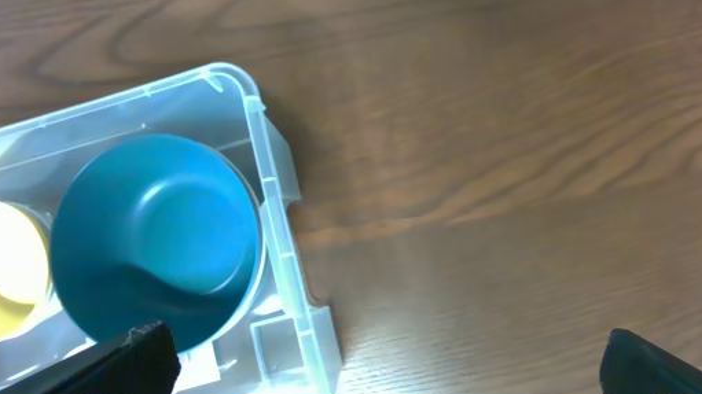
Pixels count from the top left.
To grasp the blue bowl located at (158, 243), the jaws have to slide left.
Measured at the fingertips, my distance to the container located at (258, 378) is 0.363 m.
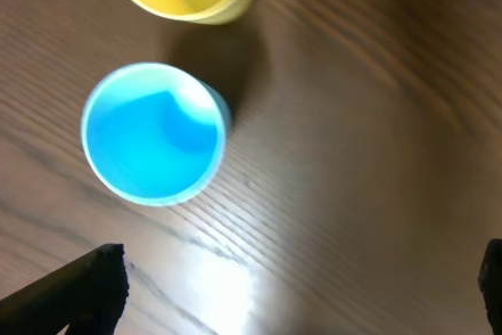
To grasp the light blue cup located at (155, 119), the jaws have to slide left.
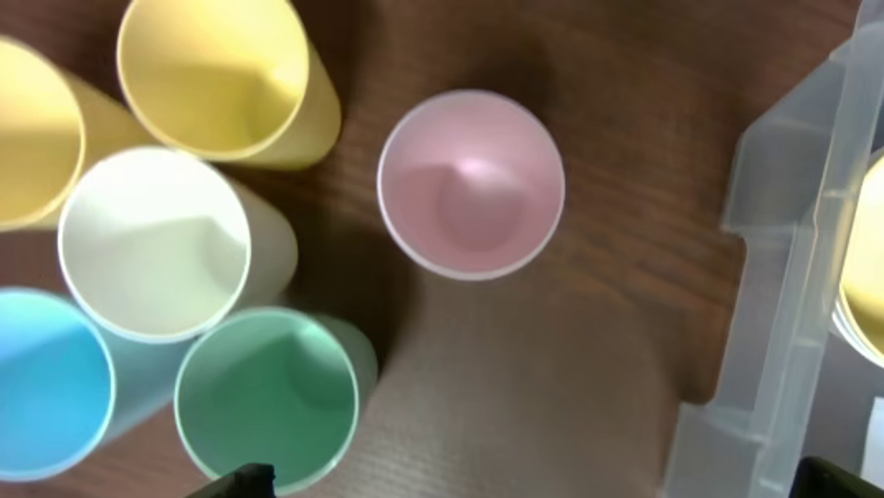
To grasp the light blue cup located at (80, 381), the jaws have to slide left.
